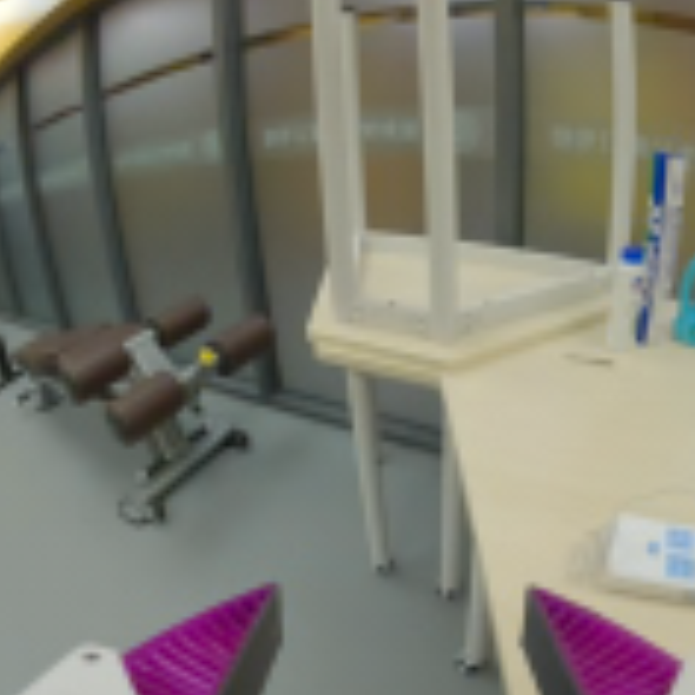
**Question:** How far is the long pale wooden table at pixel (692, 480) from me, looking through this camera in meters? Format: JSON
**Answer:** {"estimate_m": 0.58}

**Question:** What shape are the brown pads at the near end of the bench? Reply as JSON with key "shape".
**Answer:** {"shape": "cylindrical"}

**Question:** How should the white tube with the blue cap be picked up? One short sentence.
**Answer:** Grip it gently around the middle, keeping it upright so it doesn't tip over.

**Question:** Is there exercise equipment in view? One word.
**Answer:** Yes

